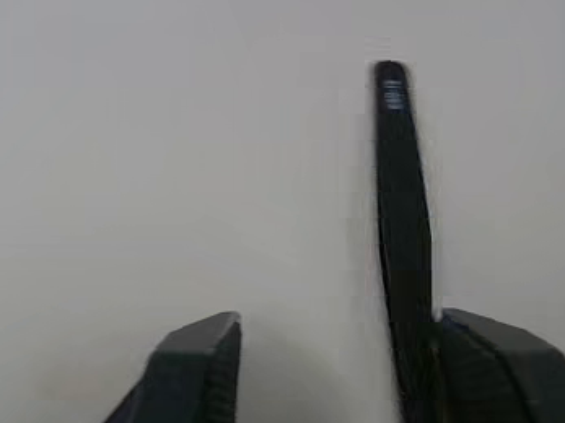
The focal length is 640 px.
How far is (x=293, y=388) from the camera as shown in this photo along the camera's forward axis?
96 millimetres

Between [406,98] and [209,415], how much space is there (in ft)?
0.291

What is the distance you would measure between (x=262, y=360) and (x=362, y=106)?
62 mm

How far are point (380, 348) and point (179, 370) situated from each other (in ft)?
0.133

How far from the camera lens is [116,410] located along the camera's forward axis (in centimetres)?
6.9

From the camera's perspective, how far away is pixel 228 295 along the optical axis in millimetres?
107

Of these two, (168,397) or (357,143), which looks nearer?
(168,397)

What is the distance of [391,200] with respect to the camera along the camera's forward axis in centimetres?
11.7

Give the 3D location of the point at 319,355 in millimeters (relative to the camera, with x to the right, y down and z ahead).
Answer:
(6, 23, 100)

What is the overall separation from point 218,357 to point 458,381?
3.2cm

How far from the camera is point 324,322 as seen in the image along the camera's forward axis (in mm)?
104

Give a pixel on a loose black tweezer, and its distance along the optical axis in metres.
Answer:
(399, 204), 0.116 metres

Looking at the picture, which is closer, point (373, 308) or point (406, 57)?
point (373, 308)

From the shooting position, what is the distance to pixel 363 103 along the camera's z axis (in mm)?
138

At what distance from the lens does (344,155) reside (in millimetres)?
128

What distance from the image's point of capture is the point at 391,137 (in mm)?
128

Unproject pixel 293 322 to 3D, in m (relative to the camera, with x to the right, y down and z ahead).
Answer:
(0.002, 0.018, 0.104)
